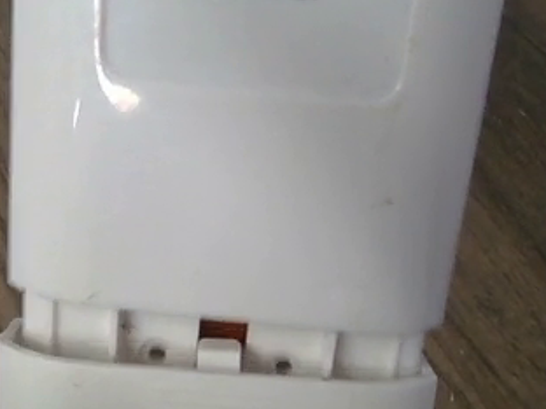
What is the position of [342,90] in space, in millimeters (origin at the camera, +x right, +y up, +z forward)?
(7, 12, 74)

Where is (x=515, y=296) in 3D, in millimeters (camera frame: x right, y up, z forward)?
(96, -37, 278)

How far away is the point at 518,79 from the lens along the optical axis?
33.3 centimetres

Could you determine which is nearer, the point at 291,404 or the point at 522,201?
the point at 291,404

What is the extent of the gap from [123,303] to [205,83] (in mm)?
26

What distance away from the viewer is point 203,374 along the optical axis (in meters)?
0.078

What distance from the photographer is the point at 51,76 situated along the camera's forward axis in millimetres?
74

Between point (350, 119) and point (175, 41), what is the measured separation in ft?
0.067

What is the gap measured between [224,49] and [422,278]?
3.4 centimetres

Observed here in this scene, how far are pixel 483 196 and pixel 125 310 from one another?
0.807 ft

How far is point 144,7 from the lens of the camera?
2.83 inches

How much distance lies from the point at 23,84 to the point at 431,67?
0.045 meters

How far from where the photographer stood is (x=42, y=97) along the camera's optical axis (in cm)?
7.4

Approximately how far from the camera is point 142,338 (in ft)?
0.261

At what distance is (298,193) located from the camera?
0.248 feet

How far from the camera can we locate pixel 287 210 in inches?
2.99

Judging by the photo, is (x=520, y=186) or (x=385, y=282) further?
(x=520, y=186)

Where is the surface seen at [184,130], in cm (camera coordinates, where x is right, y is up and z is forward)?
(-1.0, 0.8, 7.4)

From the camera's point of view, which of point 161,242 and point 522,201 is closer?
point 161,242

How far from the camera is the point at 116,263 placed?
7.6 cm

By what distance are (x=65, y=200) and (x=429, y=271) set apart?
0.042 m
